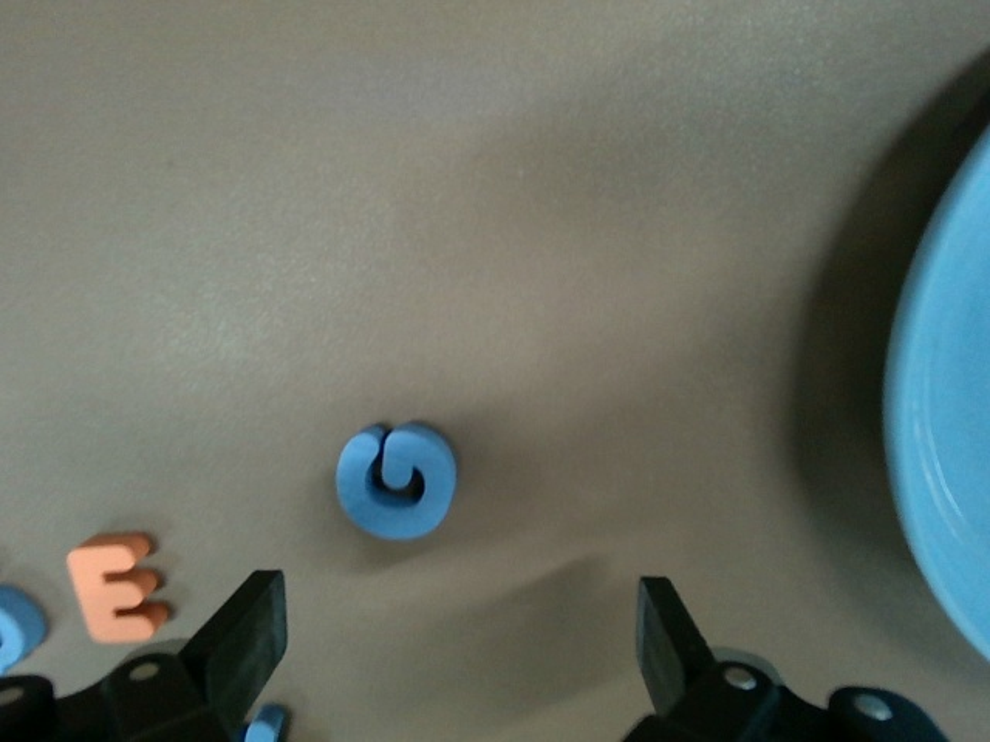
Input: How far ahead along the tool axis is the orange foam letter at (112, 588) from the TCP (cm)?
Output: 1.0 centimetres
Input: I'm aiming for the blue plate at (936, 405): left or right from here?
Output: Right
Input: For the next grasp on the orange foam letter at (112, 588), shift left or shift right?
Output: Left
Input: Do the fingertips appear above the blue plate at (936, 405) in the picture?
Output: No
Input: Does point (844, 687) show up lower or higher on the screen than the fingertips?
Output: Lower
